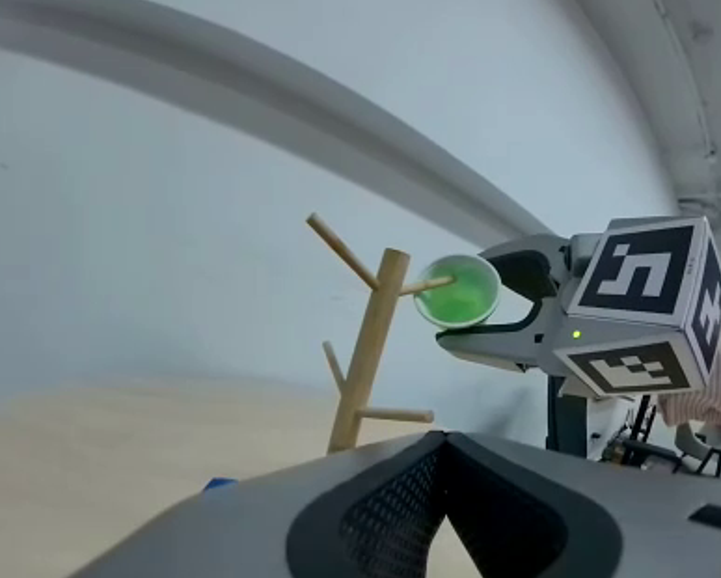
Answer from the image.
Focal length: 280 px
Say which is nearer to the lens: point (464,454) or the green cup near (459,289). Point (464,454)
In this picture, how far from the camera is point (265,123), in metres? 0.693 meters
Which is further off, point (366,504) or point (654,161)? Point (654,161)
